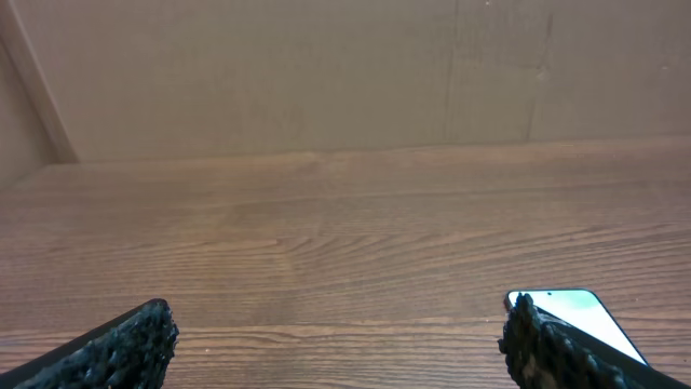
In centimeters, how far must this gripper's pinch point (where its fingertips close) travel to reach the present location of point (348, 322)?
21.8

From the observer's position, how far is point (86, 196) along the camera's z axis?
0.55m

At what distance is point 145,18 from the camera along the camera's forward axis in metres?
0.54

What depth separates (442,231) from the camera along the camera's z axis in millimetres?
403

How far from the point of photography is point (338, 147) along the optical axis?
631 mm

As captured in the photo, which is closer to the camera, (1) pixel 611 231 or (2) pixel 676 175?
(1) pixel 611 231

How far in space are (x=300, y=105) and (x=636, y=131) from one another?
0.58 metres

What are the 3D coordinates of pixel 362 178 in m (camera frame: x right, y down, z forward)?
(0.024, -0.026, 0.528)

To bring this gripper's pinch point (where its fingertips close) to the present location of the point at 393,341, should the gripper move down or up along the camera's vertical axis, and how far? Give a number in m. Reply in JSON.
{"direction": "down", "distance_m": 0.083}

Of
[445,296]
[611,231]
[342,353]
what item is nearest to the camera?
[342,353]

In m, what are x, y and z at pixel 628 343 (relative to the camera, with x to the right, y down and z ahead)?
(0.210, 0.109, 0.258)

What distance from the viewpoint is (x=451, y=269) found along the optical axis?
348 millimetres

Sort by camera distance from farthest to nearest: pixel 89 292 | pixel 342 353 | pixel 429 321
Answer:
pixel 89 292
pixel 429 321
pixel 342 353

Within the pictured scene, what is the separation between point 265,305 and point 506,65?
1.677ft

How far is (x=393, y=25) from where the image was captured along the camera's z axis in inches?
21.04

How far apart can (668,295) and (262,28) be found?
589mm

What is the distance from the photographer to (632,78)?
0.56 m

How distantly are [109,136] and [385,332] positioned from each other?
61.8 cm

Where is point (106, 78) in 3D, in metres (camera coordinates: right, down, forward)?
(-0.404, -0.198, 0.584)

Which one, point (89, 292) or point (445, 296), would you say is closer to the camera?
point (445, 296)

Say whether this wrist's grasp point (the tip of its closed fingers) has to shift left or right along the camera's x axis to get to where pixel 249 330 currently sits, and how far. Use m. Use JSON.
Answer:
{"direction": "left", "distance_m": 0.082}

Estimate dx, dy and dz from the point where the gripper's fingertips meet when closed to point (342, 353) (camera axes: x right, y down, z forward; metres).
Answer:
(-0.002, 0.089, 0.178)

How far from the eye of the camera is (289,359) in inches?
10.74

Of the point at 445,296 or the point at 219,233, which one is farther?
the point at 219,233

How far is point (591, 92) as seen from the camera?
0.57m

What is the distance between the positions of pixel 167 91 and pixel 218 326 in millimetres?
451

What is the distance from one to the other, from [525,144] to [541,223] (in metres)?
0.24
